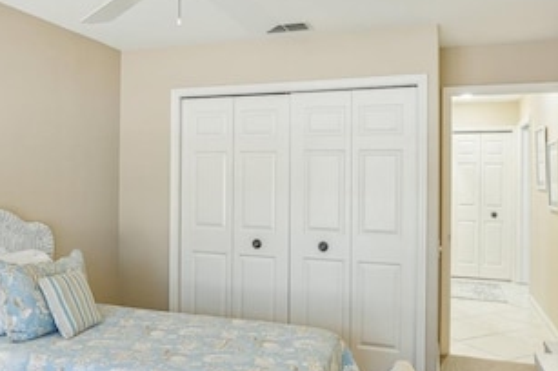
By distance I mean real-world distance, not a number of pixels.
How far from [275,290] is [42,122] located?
2.09 m

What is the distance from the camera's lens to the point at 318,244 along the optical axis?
12.7ft

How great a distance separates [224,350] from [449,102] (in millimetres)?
2758

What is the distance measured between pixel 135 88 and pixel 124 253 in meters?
1.41

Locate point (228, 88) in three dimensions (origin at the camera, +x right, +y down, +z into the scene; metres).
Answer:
(-0.42, -0.78, 4.01)

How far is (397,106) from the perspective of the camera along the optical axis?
366 centimetres

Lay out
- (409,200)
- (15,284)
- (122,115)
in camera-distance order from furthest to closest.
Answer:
(122,115) > (409,200) > (15,284)

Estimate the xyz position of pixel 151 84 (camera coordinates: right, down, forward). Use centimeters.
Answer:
(-108, -85, 422)

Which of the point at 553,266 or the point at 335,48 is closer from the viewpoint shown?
the point at 335,48

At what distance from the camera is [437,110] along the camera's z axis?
141 inches

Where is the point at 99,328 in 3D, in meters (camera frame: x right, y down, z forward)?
(-0.96, 0.76, 2.69)

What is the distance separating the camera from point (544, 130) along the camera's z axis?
554 cm

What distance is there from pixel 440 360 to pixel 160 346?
8.47 ft

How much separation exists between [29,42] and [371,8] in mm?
2237

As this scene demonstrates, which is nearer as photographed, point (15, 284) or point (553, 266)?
point (15, 284)

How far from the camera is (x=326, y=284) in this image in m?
3.85

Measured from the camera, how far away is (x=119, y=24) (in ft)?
11.5

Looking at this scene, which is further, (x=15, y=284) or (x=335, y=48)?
(x=335, y=48)

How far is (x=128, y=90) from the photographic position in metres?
4.28

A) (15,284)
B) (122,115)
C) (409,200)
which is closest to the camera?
(15,284)

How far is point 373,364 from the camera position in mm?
3739

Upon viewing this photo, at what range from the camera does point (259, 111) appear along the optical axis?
400cm

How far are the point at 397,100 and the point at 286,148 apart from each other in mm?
889
